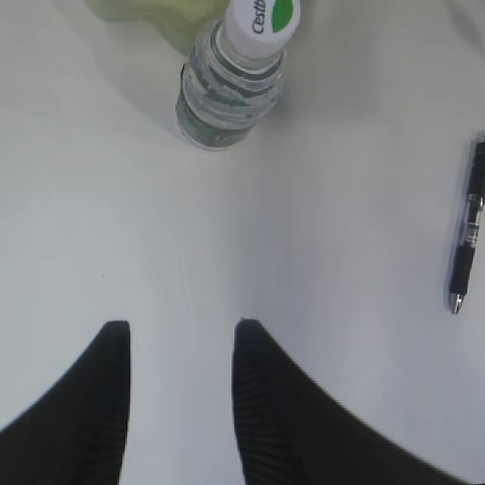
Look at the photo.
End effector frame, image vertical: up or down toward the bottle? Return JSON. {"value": "up"}
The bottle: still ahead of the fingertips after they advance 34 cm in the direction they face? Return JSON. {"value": false}
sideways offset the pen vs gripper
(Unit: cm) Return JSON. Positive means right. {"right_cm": 23.4}
